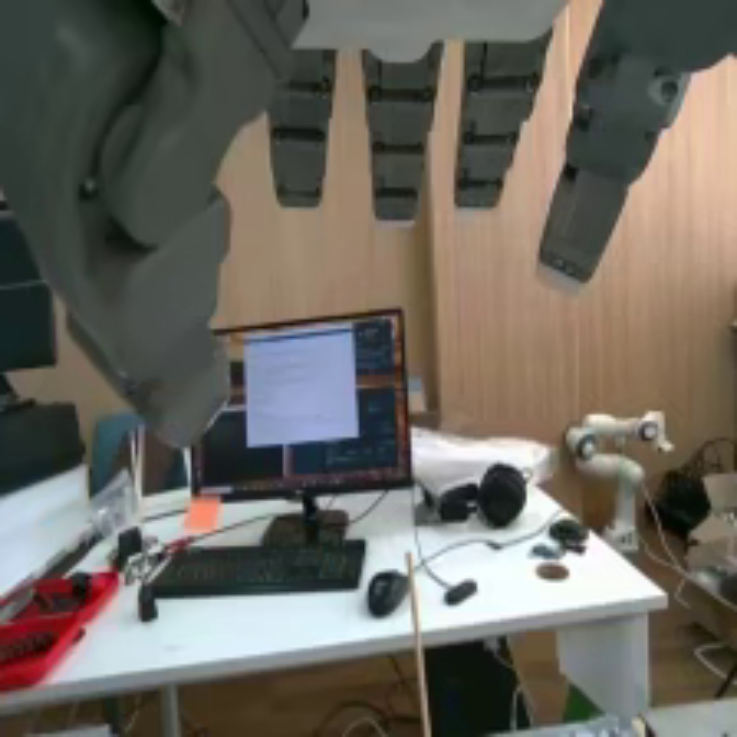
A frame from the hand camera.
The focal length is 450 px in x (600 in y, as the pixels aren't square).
depth to the monitor at (x=304, y=403) ... 3.5 feet.
depth to the surface at (x=623, y=231) ... 8.8 feet.
depth to the keyboard at (x=261, y=567) ... 3.0 feet.
depth to the surface at (x=692, y=646) ... 6.1 feet.
depth to the surface at (x=347, y=501) ... 4.1 feet.
depth to the surface at (x=258, y=287) ... 8.8 feet.
